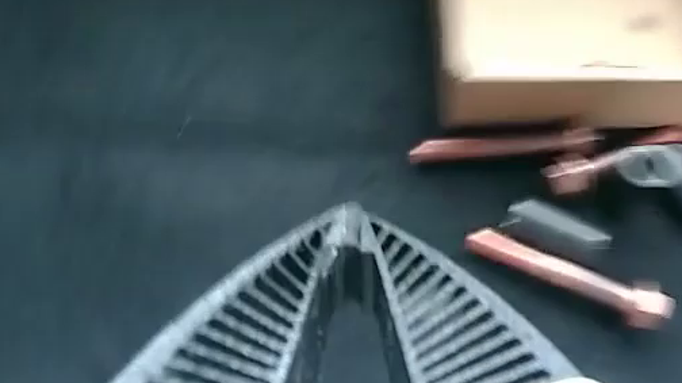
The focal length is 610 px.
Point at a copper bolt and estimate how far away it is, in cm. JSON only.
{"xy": [581, 141], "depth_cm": 25.8}
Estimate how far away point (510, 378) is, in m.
0.085
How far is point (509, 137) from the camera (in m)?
0.261
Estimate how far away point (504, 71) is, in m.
0.229
